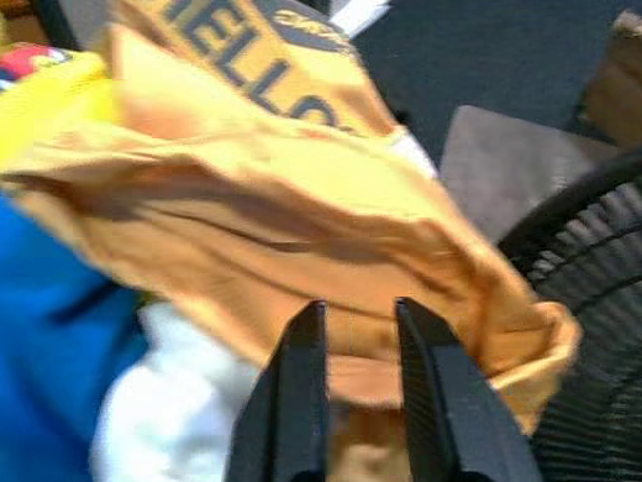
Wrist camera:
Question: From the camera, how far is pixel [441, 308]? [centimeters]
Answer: 13.6 cm.

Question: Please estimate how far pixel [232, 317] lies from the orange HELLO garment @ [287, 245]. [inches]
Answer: 0.9 in.

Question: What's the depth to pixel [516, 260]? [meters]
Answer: 0.245 m.

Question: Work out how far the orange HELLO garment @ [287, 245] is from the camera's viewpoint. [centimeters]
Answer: 12.9 cm.

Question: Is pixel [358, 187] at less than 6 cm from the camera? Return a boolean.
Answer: False

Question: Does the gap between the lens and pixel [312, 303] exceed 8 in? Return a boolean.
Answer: False

